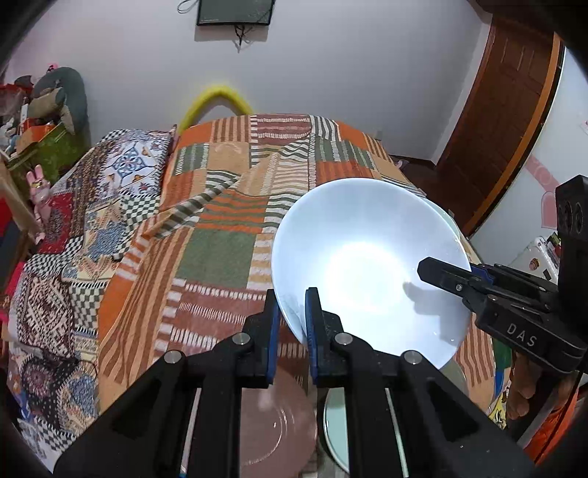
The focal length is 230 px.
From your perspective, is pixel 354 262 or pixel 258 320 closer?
pixel 258 320

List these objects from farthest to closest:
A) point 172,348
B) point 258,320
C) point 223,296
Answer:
point 223,296
point 172,348
point 258,320

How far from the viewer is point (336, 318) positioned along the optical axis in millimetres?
92

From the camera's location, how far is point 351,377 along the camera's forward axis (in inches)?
2.30

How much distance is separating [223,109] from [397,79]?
4.202ft

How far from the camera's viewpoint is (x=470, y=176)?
1.570 meters

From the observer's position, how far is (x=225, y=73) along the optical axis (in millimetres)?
1011

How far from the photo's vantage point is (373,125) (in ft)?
5.156

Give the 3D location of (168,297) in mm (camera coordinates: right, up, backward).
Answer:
(-177, -83, -272)

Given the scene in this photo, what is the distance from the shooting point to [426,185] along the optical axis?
179.7 centimetres

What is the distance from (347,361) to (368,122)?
6.038 ft

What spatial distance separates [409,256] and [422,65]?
191.8cm

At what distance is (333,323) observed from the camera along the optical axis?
0.289 ft

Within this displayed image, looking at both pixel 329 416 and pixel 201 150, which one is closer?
pixel 329 416

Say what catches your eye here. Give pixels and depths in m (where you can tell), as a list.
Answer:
- patterned pillow (132, 166): 0.473 m
- large white bowl (367, 265): 0.167 m
- yellow foam tube (217, 91): 1.062 m
- pinkish-brown plate (271, 427): 0.181 m
- wooden door (507, 110)

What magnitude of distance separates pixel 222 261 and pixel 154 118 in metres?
1.304

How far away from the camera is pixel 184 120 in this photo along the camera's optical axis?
113.9 centimetres

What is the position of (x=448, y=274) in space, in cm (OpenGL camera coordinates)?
(10.5, -2.5, -12.8)
